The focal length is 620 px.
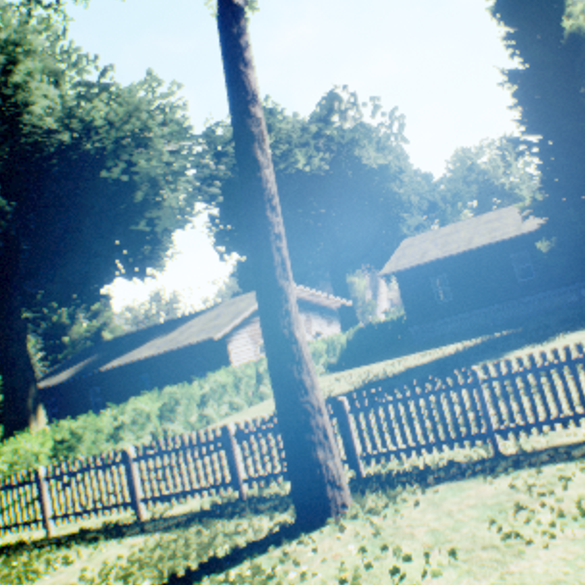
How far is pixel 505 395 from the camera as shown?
1004 cm

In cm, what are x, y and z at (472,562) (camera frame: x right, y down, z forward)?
(190, 272, 672)

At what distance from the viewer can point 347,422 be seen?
11437 millimetres

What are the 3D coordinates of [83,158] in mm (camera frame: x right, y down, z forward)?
(-9783, -6639, 30860)

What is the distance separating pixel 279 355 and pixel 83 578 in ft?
14.6

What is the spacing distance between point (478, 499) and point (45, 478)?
33.8 feet

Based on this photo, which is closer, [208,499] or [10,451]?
[208,499]

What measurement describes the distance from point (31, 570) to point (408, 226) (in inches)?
1902

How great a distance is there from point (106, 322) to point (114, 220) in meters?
30.2

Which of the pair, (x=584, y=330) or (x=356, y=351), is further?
(x=356, y=351)

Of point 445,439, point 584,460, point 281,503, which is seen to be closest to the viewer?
point 584,460

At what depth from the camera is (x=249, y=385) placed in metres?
29.7

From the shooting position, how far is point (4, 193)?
1331 inches

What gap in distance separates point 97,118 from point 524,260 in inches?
1166

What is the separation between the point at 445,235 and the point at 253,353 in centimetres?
1364

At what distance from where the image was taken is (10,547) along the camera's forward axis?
15151mm

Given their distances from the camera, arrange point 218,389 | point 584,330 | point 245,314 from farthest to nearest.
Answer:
point 245,314 → point 218,389 → point 584,330

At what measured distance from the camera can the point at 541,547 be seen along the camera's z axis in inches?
255

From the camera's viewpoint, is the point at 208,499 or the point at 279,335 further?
the point at 208,499

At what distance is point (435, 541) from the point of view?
24.9ft

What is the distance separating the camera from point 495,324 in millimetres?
34554

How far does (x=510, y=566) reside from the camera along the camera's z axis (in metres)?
6.33

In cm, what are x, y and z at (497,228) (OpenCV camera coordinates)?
(1212, -381, 3489)
